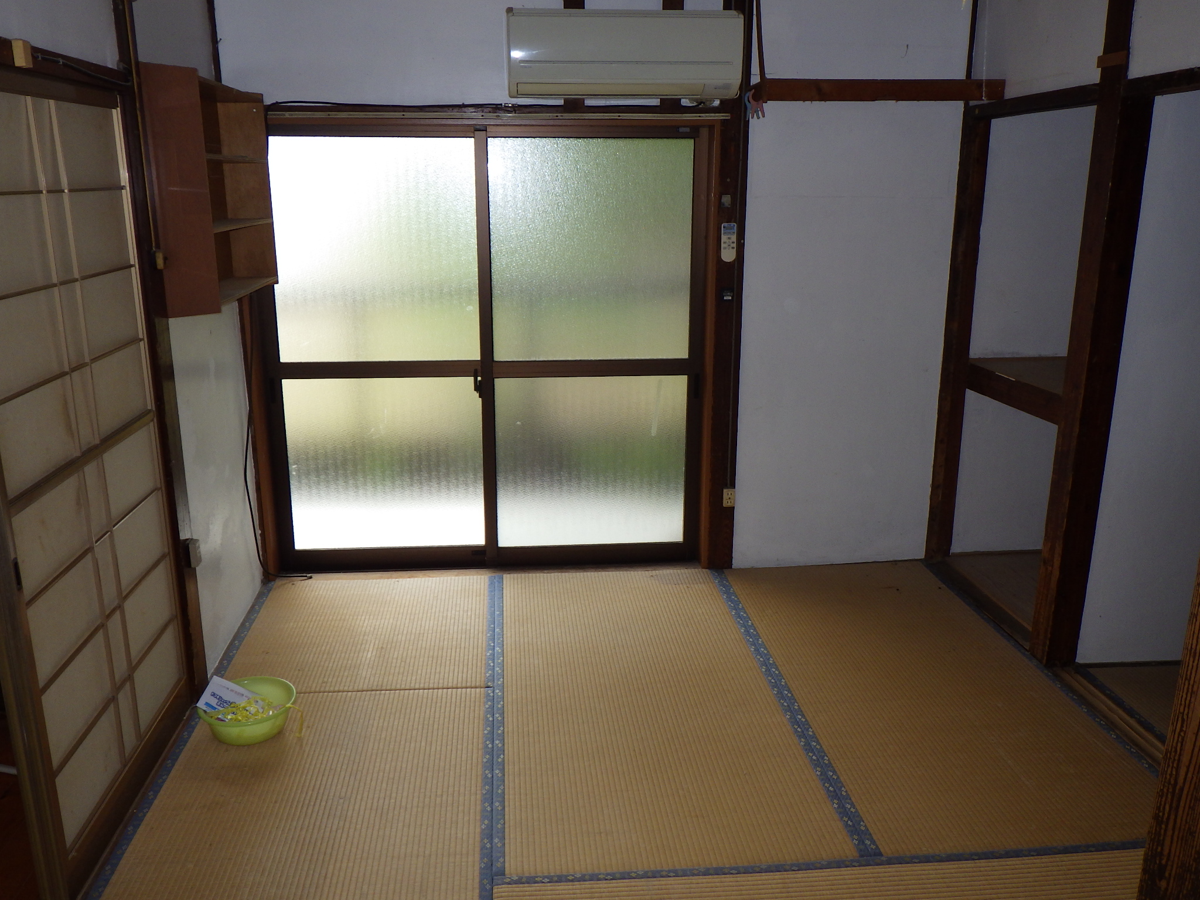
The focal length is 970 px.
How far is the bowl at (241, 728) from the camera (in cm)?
275.6
